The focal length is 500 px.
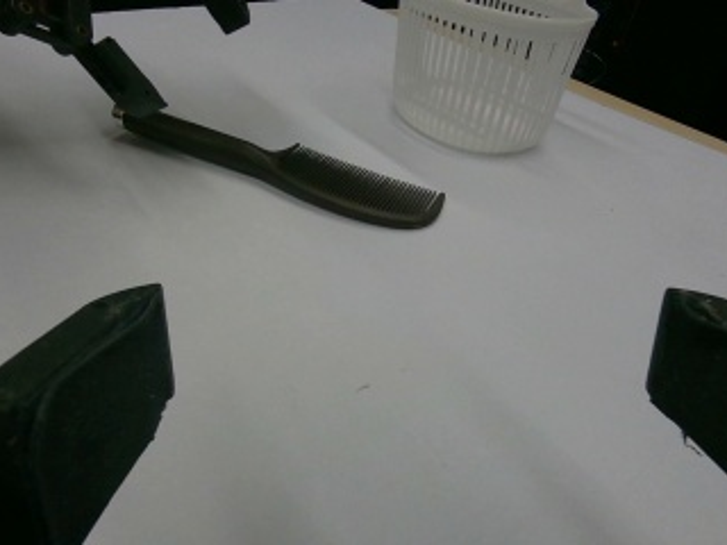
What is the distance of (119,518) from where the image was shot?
0.15 meters

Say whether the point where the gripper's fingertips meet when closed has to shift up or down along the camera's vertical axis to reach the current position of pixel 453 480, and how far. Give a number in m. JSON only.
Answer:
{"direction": "down", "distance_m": 0.064}

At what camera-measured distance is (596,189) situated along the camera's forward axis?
0.33 meters

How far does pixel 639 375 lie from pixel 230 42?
469mm

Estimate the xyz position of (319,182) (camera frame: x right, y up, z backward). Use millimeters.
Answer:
(-26, 53, -290)

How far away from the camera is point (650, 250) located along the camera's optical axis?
0.28 metres

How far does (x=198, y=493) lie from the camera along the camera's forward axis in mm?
157

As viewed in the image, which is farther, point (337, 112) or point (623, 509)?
point (337, 112)

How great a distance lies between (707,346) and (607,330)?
0.17 meters

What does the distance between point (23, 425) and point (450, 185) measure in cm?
29.1

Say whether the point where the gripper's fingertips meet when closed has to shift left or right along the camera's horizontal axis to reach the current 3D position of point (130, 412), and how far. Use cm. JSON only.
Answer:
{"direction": "left", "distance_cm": 4.4}

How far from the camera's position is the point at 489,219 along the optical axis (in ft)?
0.96

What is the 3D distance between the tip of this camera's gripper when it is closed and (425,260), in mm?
147

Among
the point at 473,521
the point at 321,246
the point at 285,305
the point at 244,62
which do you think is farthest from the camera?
the point at 244,62

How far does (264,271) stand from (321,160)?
0.340 ft

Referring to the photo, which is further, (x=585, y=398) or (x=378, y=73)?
(x=378, y=73)

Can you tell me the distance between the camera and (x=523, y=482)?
6.65 inches

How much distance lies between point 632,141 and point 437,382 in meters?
0.31

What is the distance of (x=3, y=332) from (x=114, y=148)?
15.8 cm

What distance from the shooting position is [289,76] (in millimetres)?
438

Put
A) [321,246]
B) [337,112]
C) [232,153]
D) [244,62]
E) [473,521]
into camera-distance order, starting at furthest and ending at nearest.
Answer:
[244,62]
[337,112]
[232,153]
[321,246]
[473,521]

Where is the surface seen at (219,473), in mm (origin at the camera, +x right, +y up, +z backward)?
(-47, -66, -162)

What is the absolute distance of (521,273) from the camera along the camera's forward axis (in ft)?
0.84

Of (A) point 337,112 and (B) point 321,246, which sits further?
(A) point 337,112

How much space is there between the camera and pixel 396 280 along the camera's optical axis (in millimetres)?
243

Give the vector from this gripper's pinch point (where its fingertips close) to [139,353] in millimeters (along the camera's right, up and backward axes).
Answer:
(-43, -6, 39)

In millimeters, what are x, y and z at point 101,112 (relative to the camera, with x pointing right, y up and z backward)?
(-188, 115, -353)
